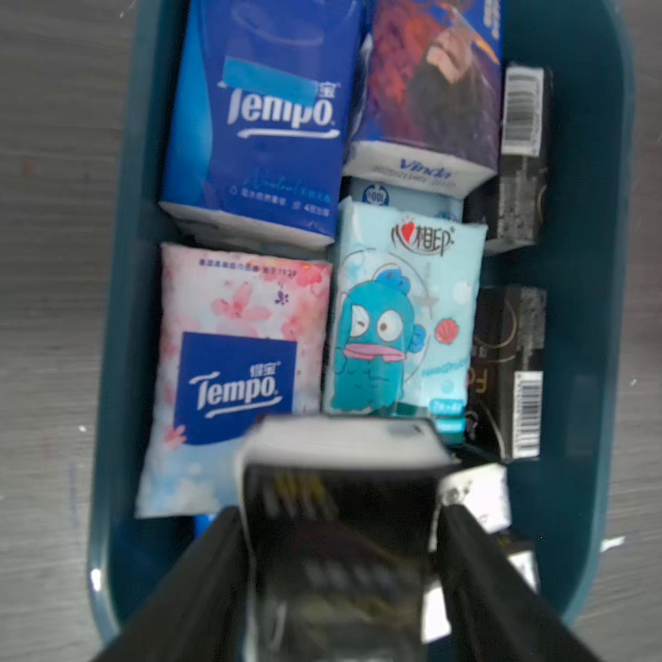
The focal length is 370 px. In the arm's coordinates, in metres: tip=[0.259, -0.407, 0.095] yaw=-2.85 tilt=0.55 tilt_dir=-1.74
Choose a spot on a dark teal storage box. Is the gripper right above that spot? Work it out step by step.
Dark teal storage box: at (564, 474)
Going straight down, the gripper lands at: (289, 438)
Offset right in the picture ≈ 0.087 m
Offset up in the picture ≈ -0.001 m
Picture right, in the arm's axes = (cos(yaw), sin(yaw)) = (cos(-2.85), sin(-2.85)) = (-0.958, -0.287)
Picture up, in the arm's axes = (-sin(yaw), cos(yaw)) = (0.287, -0.958)
Move = offset right × picture right + offset up × picture up = 0.087 × (-0.958, -0.287) + (-0.001) × (0.287, -0.958) = (-0.084, -0.024) m
New position = tip + move = (0.259, -0.407) + (-0.084, -0.024) = (0.175, -0.431) m
Length of the move = √((-0.084)² + (-0.024)²) = 0.087 m
Lined up (within 0.02 m)? 0.087 ≥ 0.02, so no
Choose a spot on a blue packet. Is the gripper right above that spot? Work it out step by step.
Blue packet: at (269, 53)
Going straight down, the gripper lands at: (289, 438)
Offset right in the picture ≈ -0.015 m
Offset up in the picture ≈ 0.126 m
Picture right, in the arm's axes = (cos(yaw), sin(yaw)) = (cos(-2.85), sin(-2.85)) = (-0.958, -0.287)
Picture up, in the arm's axes = (-sin(yaw), cos(yaw)) = (0.287, -0.958)
Move = offset right × picture right + offset up × picture up = -0.015 × (-0.958, -0.287) + 0.126 × (0.287, -0.958) = (0.051, -0.116) m
New position = tip + move = (0.259, -0.407) + (0.051, -0.116) = (0.310, -0.523) m
Length of the move = √(0.051² + (-0.116)²) = 0.127 m
Lined up (within 0.02 m)? 0.127 ≥ 0.02, so no
